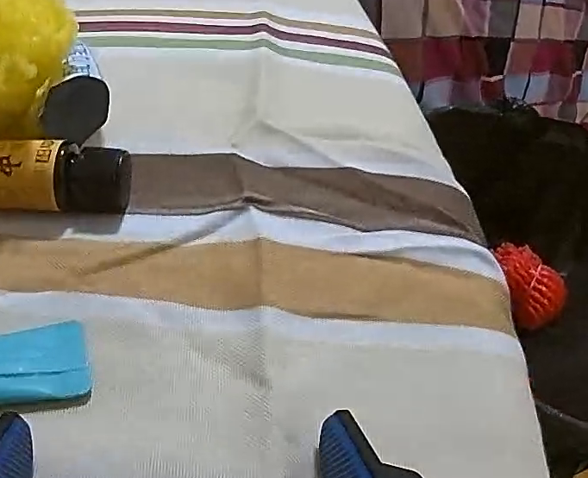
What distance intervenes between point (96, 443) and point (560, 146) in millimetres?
411

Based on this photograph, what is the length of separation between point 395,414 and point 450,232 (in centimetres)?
7.1

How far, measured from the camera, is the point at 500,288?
16.8 cm

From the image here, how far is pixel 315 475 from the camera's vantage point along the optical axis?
0.116 m

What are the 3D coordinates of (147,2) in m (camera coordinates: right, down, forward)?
(-0.082, -0.146, 0.292)

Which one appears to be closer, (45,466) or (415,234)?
(45,466)

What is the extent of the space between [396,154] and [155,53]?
0.419 feet

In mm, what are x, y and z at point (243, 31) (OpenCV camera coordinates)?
(-23, -110, 267)

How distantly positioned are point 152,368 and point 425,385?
73 millimetres

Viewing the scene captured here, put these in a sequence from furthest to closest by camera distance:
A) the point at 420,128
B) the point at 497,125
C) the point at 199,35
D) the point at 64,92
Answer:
the point at 497,125 → the point at 199,35 → the point at 420,128 → the point at 64,92

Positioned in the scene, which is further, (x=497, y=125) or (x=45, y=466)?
(x=497, y=125)

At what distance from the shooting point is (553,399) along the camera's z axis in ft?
1.084

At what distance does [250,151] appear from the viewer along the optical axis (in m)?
0.191

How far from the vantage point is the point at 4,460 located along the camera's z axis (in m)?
0.087

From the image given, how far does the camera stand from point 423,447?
0.410ft

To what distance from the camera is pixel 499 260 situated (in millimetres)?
400

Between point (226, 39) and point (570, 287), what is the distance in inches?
13.04

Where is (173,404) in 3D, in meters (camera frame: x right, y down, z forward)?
(-0.029, 0.040, 0.124)

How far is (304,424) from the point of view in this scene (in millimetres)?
125

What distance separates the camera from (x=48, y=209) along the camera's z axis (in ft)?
0.515

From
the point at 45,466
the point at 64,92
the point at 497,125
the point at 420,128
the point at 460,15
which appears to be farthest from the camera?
the point at 460,15

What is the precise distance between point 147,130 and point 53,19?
59mm
